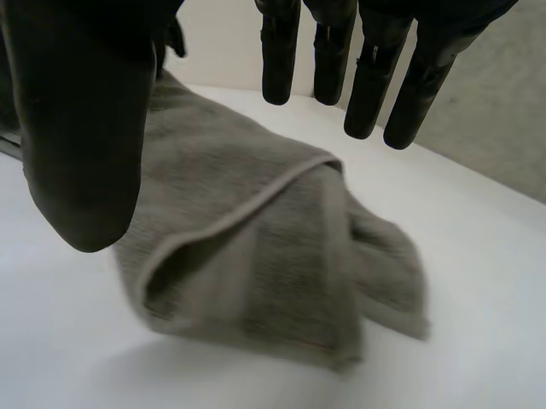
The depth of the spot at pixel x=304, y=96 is 87 cm.
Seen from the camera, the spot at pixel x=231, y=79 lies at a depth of 73 cm.
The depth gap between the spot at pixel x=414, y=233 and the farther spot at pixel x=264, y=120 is 21 cm.
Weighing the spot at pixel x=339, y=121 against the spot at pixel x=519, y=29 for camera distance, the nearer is the spot at pixel x=519, y=29.
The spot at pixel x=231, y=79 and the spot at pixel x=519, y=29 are 53 cm apart.
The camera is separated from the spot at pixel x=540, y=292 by 34 cm.
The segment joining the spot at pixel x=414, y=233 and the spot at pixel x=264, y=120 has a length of 33 cm.
